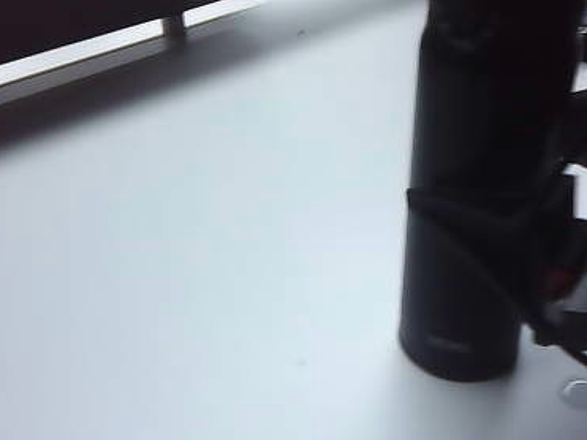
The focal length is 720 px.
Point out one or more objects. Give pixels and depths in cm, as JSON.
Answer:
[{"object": "thermos", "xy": [478, 162], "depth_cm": 28.9}]

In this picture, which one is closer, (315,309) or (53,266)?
(315,309)

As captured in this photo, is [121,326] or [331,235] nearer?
[121,326]

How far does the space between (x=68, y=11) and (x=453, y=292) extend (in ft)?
1.514

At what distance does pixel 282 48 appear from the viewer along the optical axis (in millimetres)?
713

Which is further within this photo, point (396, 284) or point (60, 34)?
point (60, 34)

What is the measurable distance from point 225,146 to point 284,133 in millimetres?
48

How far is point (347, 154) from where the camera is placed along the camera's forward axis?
21.29 inches

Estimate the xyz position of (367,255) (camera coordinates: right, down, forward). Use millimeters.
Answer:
(46, 22, 440)

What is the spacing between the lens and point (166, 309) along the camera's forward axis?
409 millimetres

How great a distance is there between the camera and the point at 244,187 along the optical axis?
20.03 inches

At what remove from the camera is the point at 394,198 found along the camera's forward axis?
49.0cm

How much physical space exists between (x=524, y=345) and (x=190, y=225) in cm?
22.5

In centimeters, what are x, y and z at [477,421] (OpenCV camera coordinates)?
(8.7, 9.6, 33.3)

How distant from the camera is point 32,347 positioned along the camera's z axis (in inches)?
15.36

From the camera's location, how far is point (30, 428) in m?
0.347

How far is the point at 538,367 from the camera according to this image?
358 mm

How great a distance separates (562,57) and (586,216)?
0.224 meters
